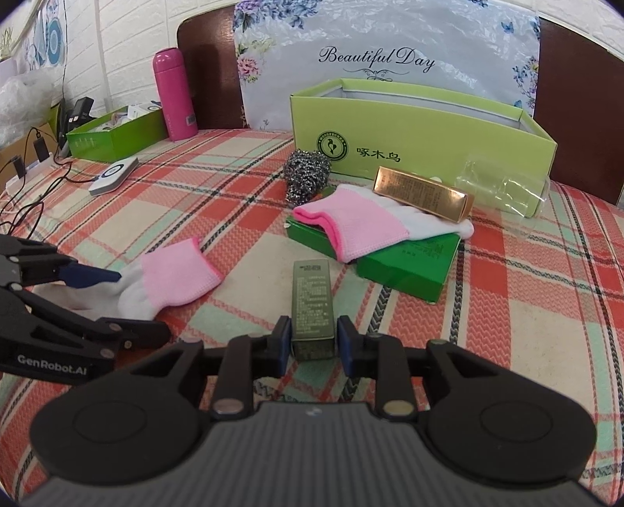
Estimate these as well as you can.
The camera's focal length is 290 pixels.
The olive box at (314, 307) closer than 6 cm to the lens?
No
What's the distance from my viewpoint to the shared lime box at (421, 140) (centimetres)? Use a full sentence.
The camera is separated from the shared lime box at (421, 140) by 25.0 cm.
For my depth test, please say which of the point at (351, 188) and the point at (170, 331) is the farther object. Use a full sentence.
Comparing how far the point at (351, 188) and the point at (170, 331) are from the camera, the farther is the point at (351, 188).
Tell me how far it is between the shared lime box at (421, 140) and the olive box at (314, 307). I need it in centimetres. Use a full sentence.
Taking depth into account, the shared lime box at (421, 140) and the olive box at (314, 307) are 20.1 cm apart.
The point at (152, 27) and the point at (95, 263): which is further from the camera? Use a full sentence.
Depth comparison of the point at (152, 27) and the point at (95, 263): the farther is the point at (152, 27).
